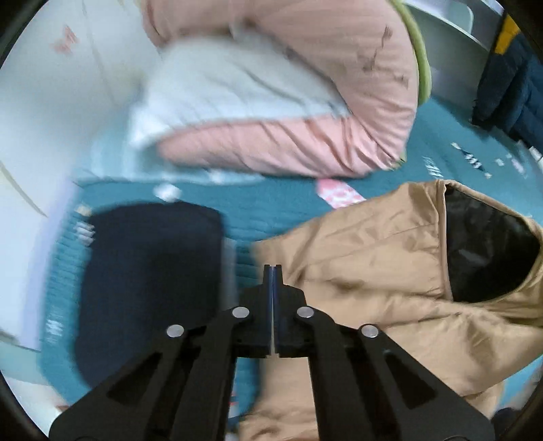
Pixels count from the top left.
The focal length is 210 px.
Measured in 3D, the distance from the spot at (194, 208) to the spot at (212, 176) is 13.9 cm.
Taking depth into account, the spot at (315, 91) and the spot at (165, 367) are 35.8 cm apart.
Along the camera's viewing axis, the spot at (165, 367) is 4.6 cm out.
Between the spot at (150, 237) and the spot at (190, 112), the more distant from the lens is the spot at (190, 112).
The estimated depth of the spot at (194, 208) from the camera is 25.4 cm.
In camera coordinates, the spot at (198, 303) has a depth of 19.9 cm.
When the spot at (315, 91) and the spot at (212, 176) are compared by camera distance, the farther is the spot at (212, 176).
